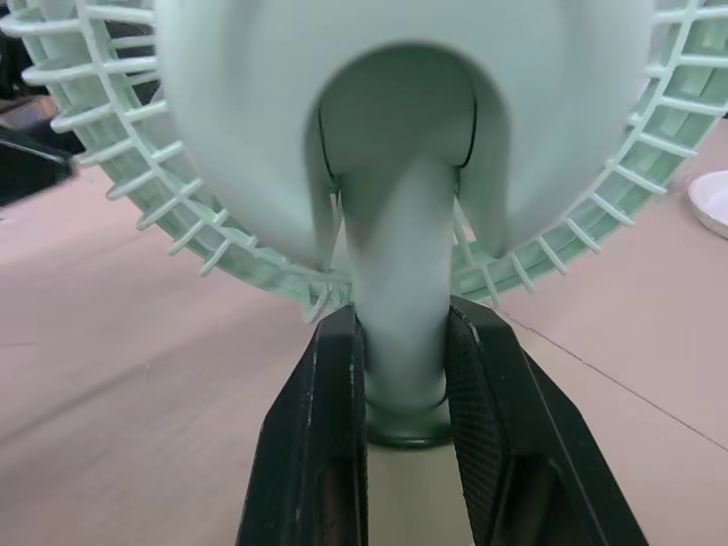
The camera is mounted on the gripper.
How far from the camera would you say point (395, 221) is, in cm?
6.9 cm

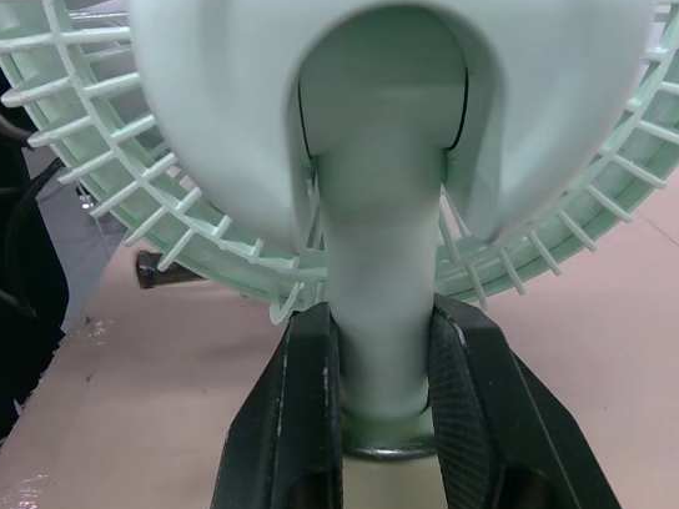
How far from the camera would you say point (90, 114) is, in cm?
8.8 cm

